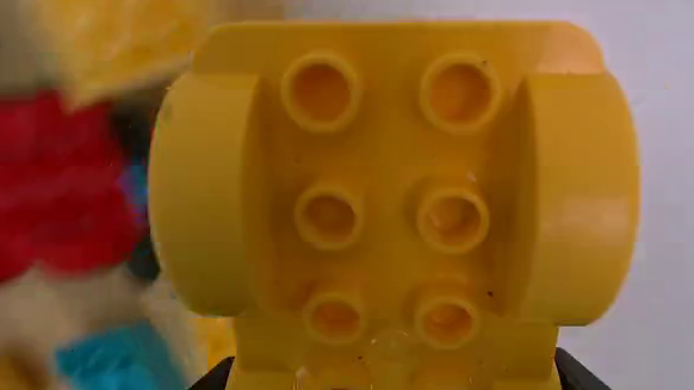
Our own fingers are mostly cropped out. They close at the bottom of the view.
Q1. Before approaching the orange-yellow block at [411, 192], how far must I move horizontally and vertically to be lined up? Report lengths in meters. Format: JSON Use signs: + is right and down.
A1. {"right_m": 0.003, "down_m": -0.046}

